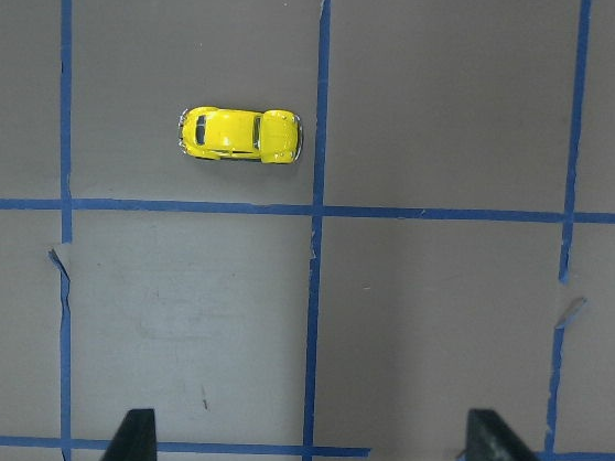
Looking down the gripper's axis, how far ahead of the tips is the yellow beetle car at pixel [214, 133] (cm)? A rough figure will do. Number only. 30
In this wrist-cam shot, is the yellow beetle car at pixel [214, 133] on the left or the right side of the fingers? left
